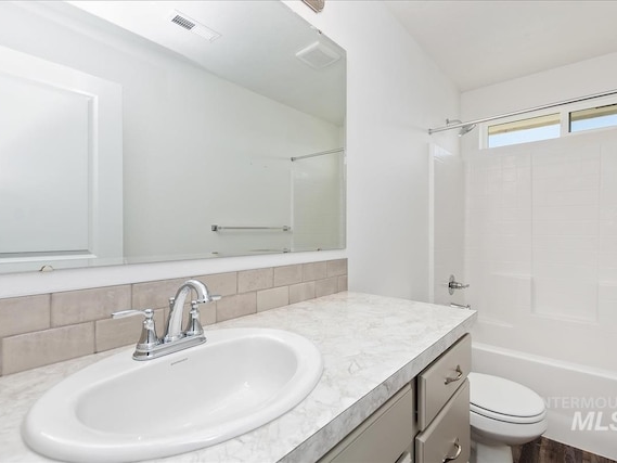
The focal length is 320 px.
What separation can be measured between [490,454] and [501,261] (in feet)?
5.04

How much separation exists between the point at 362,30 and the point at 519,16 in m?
1.00

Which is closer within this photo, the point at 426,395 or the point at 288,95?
the point at 426,395

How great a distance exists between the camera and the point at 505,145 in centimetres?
259

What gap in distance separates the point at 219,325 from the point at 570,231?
259 cm

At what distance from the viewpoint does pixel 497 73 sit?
2.46 metres

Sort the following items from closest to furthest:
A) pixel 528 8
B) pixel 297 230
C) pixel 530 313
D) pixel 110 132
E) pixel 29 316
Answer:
pixel 29 316 → pixel 110 132 → pixel 297 230 → pixel 528 8 → pixel 530 313

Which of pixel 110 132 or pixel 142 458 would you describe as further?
pixel 110 132

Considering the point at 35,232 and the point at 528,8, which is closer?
the point at 35,232

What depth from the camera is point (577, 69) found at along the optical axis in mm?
2294

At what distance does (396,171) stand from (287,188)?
2.72 ft

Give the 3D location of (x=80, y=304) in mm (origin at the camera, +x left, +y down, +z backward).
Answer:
(477, 153, -701)

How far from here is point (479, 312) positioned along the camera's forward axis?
2.63 meters

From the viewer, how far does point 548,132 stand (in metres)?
2.51

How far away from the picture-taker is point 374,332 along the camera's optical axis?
0.85m

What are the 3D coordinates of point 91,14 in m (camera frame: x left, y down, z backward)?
(0.49, -0.49, -0.76)

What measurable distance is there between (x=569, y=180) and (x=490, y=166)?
55 cm

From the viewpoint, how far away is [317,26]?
4.26 ft

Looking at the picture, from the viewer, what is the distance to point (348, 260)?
144cm

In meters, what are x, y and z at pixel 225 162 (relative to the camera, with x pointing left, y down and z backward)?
(0.26, -0.21, -1.01)

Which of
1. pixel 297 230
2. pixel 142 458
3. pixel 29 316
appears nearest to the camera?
pixel 142 458

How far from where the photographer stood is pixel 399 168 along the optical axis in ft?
6.01

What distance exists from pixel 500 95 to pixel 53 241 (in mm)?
3090
